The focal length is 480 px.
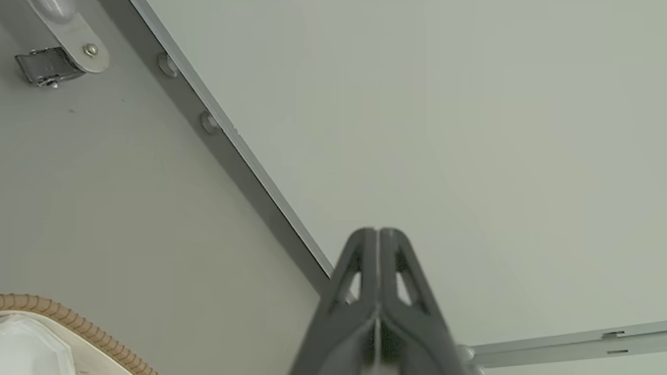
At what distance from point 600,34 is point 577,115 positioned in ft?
0.321

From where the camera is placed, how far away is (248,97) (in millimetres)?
660

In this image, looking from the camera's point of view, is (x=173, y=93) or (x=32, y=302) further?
(x=173, y=93)

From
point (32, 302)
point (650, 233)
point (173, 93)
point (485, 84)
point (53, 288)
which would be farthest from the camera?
point (173, 93)

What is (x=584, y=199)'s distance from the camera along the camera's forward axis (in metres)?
0.630

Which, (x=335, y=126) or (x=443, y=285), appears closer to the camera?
(x=335, y=126)

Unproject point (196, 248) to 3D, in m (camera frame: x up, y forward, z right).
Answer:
(-0.086, 0.682, -0.189)

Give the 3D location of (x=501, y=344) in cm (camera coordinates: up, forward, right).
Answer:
(-28.7, 85.2, 31.0)

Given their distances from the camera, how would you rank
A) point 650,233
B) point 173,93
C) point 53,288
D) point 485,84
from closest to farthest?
1. point 53,288
2. point 485,84
3. point 650,233
4. point 173,93

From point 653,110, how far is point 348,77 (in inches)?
14.24

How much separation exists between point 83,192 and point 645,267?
76.0cm

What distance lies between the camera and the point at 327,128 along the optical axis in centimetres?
65.8

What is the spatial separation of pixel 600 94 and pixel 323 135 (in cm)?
34.7

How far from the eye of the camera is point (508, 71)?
55.3cm

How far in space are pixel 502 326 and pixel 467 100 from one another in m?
0.440

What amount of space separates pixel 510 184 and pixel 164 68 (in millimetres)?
516

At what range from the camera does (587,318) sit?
2.494 feet

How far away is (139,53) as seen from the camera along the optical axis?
0.693 m

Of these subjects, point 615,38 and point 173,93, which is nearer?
point 615,38

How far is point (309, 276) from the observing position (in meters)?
0.900

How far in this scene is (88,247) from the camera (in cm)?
54.6

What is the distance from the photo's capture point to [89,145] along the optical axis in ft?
1.916

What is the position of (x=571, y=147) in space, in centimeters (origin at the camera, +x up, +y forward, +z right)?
(5.1, 59.2, 30.0)
